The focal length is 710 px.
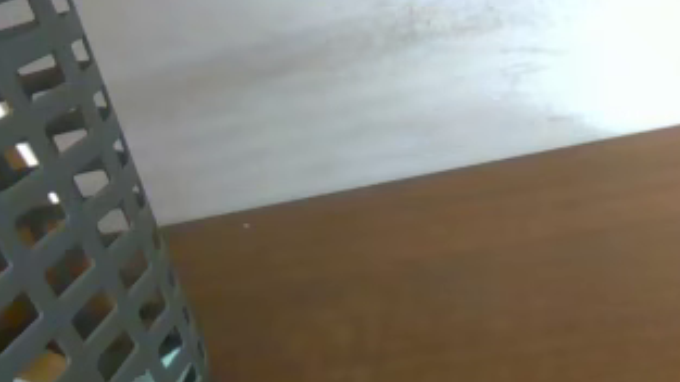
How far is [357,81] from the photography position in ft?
2.099

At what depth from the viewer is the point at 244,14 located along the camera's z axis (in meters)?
0.643

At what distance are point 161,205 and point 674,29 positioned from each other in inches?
20.33

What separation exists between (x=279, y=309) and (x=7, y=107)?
0.267m

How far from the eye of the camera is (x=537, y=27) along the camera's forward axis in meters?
0.573

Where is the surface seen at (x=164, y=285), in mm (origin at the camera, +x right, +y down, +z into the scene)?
(-89, 49, 381)

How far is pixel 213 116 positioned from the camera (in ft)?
2.290

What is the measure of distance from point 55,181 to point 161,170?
1.426ft

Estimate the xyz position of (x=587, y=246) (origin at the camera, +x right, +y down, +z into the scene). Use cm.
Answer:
(16.4, 3.6, 44.9)

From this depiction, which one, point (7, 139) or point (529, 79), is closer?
point (7, 139)

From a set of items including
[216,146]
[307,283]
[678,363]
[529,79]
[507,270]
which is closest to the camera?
[678,363]

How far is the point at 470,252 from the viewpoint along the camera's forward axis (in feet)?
1.626

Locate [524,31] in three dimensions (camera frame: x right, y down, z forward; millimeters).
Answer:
(152, -132, 577)

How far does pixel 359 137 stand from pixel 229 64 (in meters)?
0.131

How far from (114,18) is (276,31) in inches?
5.87

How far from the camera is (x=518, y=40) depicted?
58.2 centimetres

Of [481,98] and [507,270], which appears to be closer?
[507,270]

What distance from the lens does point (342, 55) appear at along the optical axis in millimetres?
634

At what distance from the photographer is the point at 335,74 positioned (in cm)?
64.4

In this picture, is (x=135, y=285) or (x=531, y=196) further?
(x=531, y=196)

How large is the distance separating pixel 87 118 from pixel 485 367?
23.1 cm

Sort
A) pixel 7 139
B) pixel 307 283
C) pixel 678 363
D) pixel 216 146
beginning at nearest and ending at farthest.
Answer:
1. pixel 7 139
2. pixel 678 363
3. pixel 307 283
4. pixel 216 146

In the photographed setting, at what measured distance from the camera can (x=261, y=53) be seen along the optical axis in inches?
25.80
